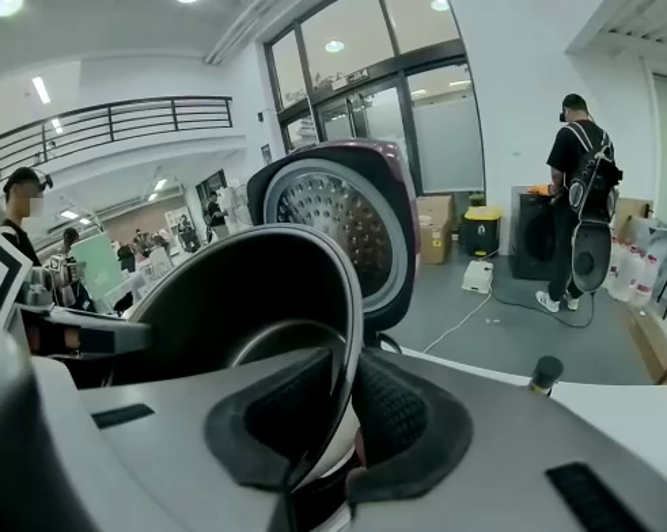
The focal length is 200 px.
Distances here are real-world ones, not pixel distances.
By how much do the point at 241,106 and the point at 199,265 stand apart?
5.205 metres

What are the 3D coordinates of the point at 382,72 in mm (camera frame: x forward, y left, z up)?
(2127, -668, 2724)

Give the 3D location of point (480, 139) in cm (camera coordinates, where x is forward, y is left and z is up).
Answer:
(194.5, -185.6, 157.8)

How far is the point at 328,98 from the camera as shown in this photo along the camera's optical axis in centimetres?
278.0

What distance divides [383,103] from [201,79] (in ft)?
12.992

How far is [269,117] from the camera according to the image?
336.8cm

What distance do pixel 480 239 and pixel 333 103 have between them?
305.6cm

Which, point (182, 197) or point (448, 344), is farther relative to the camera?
point (182, 197)

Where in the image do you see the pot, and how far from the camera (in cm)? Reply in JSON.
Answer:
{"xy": [238, 296], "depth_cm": 19.5}

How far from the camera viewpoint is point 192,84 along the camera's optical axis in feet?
9.230

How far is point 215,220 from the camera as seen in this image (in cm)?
420.5

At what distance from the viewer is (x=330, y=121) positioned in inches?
118.35

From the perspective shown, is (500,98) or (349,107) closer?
(500,98)

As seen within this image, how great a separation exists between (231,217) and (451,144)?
4590 mm

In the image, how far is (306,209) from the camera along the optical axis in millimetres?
267

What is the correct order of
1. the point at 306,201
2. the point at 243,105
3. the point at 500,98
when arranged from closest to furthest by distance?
the point at 306,201, the point at 500,98, the point at 243,105

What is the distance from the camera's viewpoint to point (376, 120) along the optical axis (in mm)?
2601

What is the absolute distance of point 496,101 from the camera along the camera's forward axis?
1.488m
